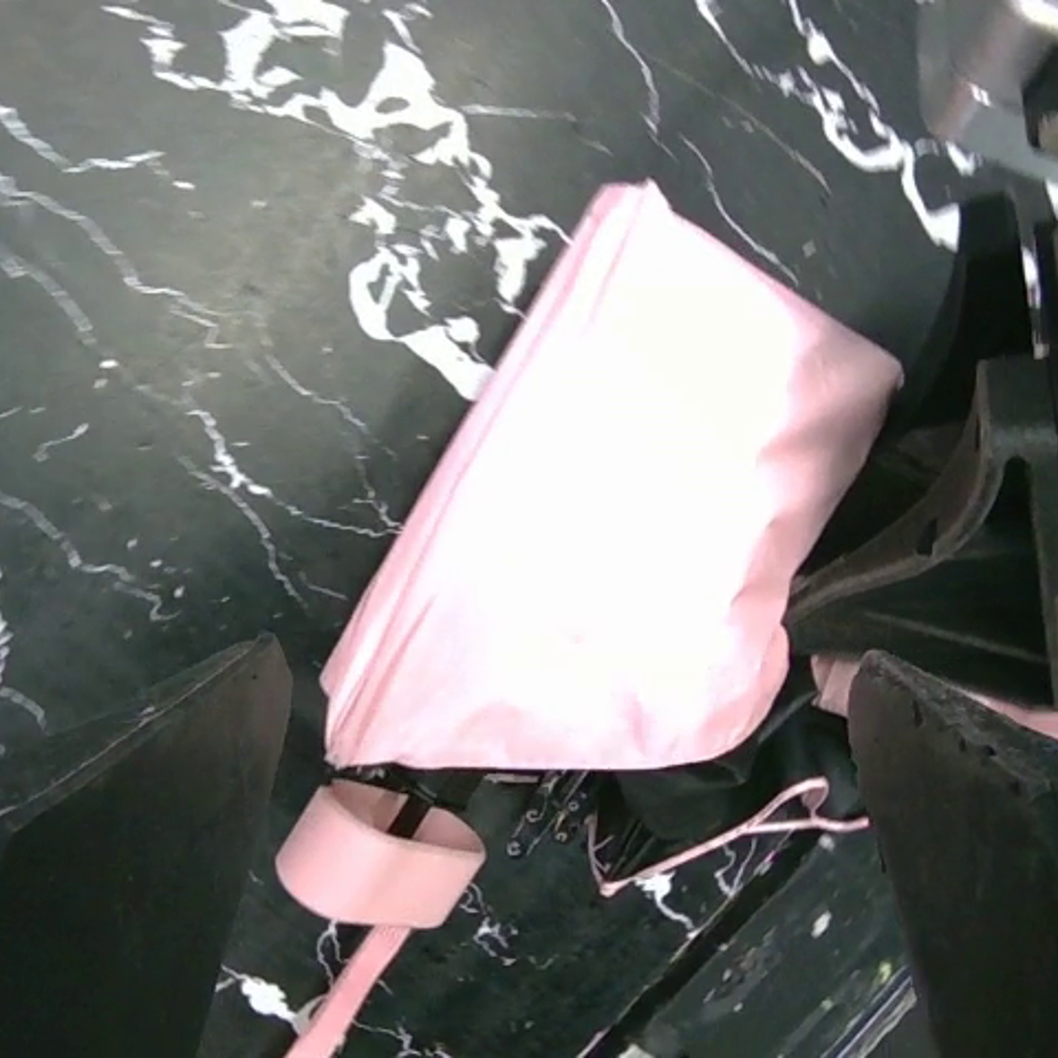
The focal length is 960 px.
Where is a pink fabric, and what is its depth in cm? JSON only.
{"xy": [563, 644], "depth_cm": 20.3}
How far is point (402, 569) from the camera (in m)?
0.205
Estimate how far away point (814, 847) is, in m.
0.314
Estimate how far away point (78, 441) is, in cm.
23.4
